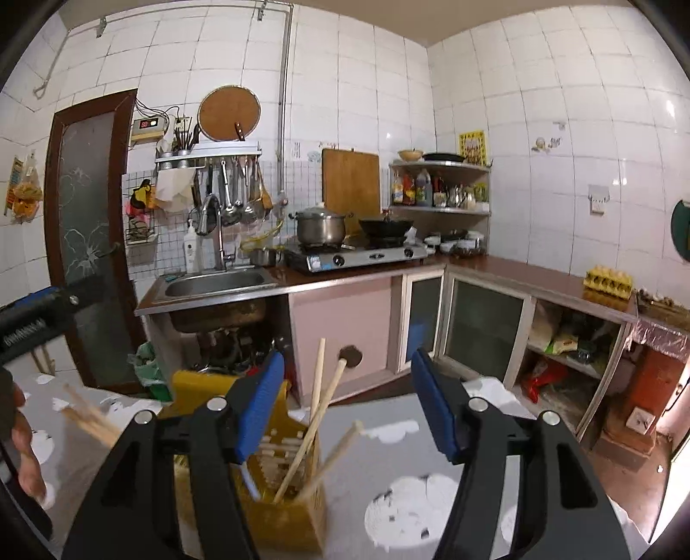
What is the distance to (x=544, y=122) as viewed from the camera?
1.113m

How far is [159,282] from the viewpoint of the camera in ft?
3.525

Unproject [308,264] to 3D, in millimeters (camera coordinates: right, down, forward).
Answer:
(-158, -75, 1111)

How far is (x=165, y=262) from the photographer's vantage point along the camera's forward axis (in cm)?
122.3

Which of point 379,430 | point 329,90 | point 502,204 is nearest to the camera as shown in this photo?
point 379,430

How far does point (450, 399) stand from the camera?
3.16 inches

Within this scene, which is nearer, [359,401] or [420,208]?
[359,401]

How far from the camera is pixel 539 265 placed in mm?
1410

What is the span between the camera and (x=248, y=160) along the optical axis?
1283 mm

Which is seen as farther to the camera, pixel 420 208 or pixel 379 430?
pixel 420 208

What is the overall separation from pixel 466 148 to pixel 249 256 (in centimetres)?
176.4

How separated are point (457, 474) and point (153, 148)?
1.711 meters

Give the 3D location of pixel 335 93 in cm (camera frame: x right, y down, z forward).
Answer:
(-7.1, -127.8, 146.2)

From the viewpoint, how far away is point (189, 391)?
0.183 metres

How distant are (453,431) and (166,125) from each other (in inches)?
64.67

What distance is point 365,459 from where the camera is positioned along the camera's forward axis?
275 millimetres
